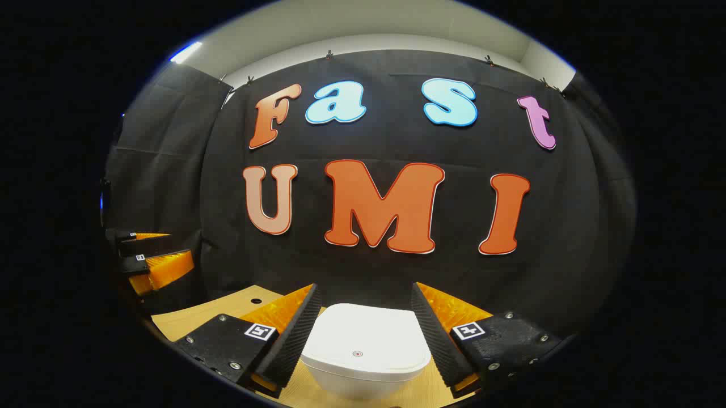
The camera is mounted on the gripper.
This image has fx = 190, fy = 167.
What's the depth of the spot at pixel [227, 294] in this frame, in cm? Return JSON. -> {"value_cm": 58.4}
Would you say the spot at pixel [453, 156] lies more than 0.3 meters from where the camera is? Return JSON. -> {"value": true}
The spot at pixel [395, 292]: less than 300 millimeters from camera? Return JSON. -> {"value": false}
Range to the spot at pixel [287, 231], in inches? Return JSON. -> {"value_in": 24.5}
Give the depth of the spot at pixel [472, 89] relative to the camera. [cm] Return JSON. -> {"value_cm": 41.6}
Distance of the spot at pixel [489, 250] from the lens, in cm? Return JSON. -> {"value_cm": 45.7}
